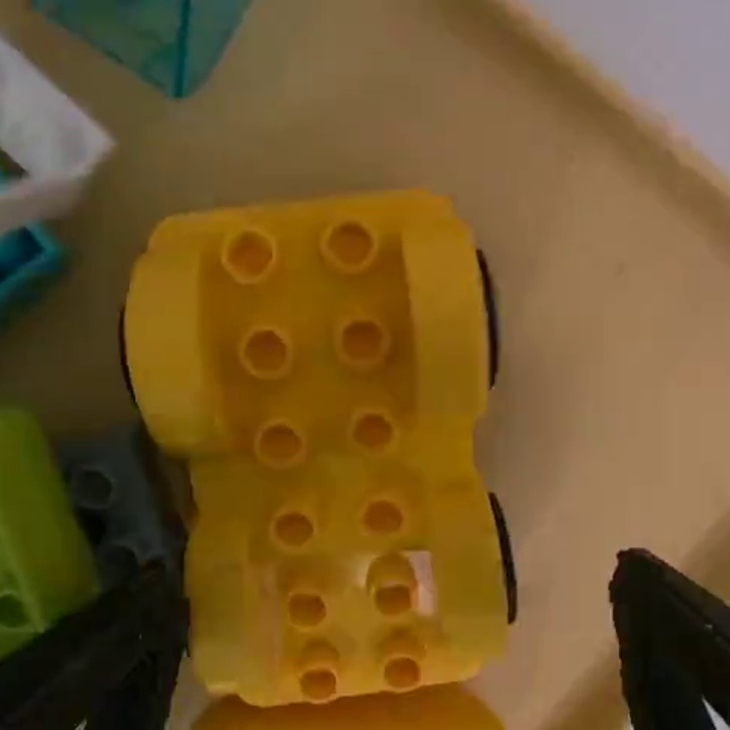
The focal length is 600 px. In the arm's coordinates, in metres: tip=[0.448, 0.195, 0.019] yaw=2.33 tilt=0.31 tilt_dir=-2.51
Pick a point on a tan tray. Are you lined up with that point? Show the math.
Tan tray: at (680, 411)
Going straight down, the gripper lands at: (399, 574)
Gap right in the image ≈ 0.065 m
Gap up in the image ≈ 0.019 m
Image right, in the arm's axes = (cos(yaw), sin(yaw)) = (cos(2.33), sin(2.33)) = (-0.688, 0.725)
Image up, in the arm's axes = (-sin(yaw), cos(yaw)) = (-0.725, -0.688)
Move = gap right × image right + gap up × image up = 0.065 × (-0.688, 0.725) + 0.019 × (-0.725, -0.688) = (-0.058, 0.034) m
New position = tip + move = (0.448, 0.195) + (-0.058, 0.034) = (0.390, 0.229) m
Length of the move = √((-0.058)² + 0.034²) = 0.067 m
Lined up (within 0.02 m)? 0.067 ≥ 0.02, so no
